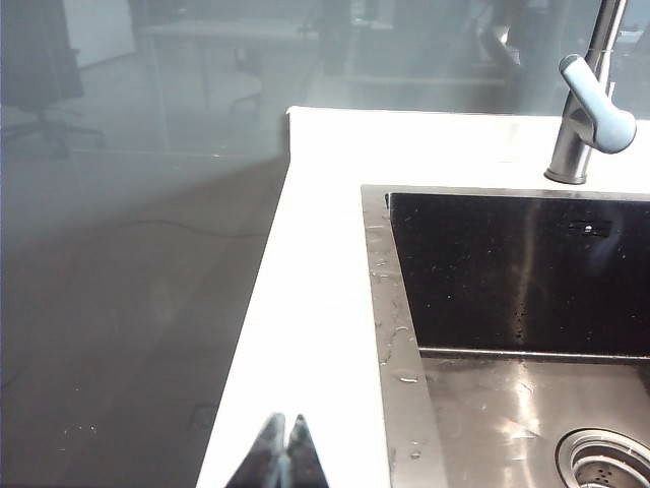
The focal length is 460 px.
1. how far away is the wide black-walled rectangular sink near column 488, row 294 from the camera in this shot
Around 519 millimeters.
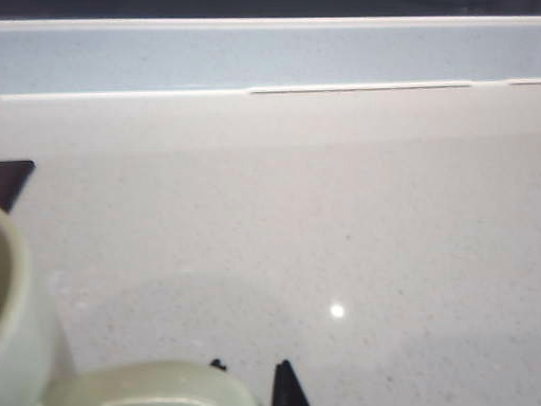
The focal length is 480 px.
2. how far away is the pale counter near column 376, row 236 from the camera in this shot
Around 243 millimeters.
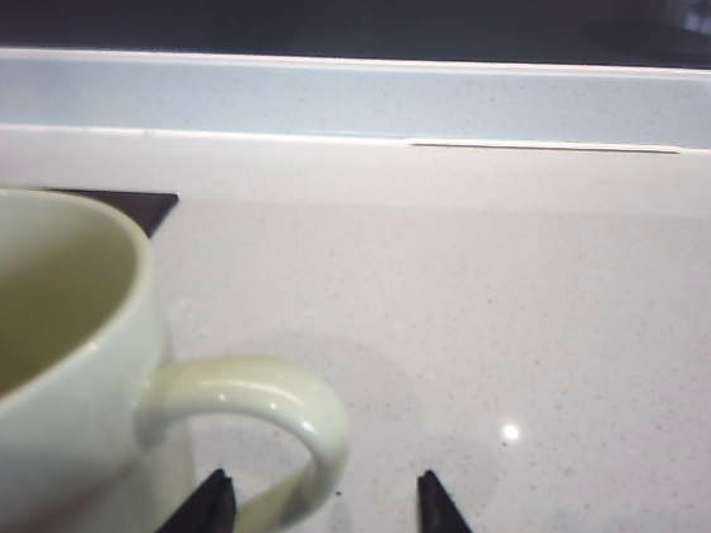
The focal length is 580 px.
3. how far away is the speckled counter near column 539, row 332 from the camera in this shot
Around 241 millimeters.
